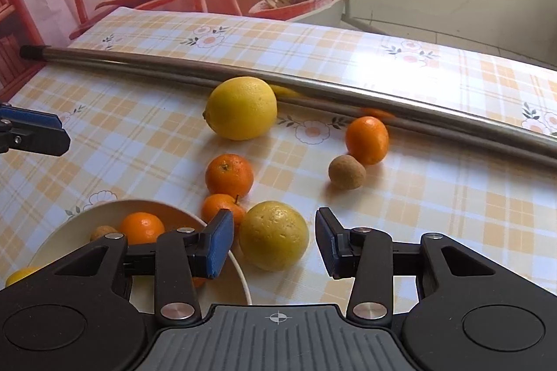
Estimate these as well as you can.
The big lemon at (241, 106) measures 6.2 cm across.
Measured from the camera, the cream plate is 19.3 cm away.
Of the pair the large orange at (139, 226) and the big lemon at (241, 106), the one farther out is the big lemon.
